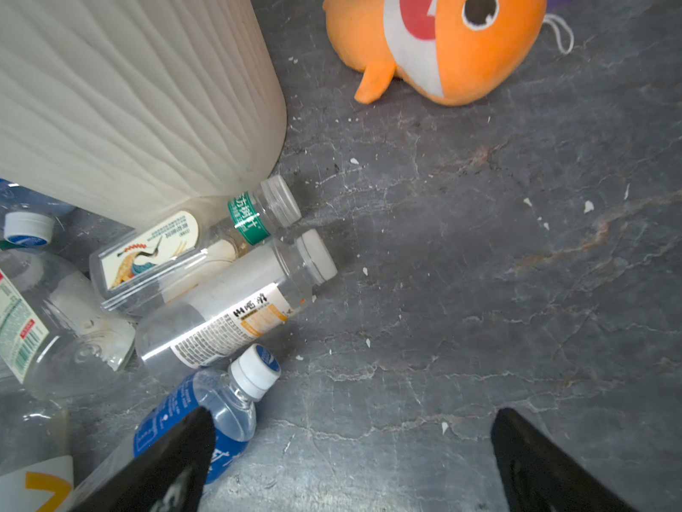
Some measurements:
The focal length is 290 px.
The orange plush shark is the target; the vertical direction the blue-capped bottle near column 223, row 391 needs to travel in the image is up.
Relative to the orange plush shark, the blue-capped bottle near column 223, row 391 is on the left in the image.
If the orange plush shark were picked up and set down at the white-labelled bottle near column 215, row 321, it would have traveled across the image to the left.
The way the white-labelled bottle near column 215, row 321 must go, vertically in the frame, to land at the orange plush shark is up.
